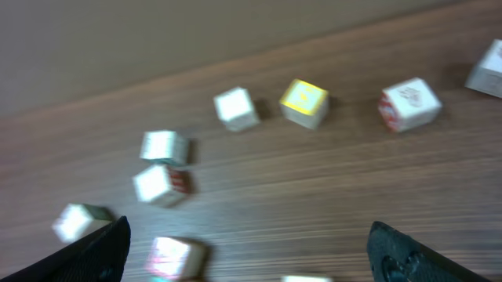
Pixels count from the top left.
If the image were rotated by 180 degrees, would the whitish cube seen at x=303, y=101 lie to the right or left of the whitish block seen at x=410, y=106?
Right
Would denying that the whitish cube seen at x=303, y=101 is to the left of the whitish block seen at x=410, y=106 be a mistake?
Yes
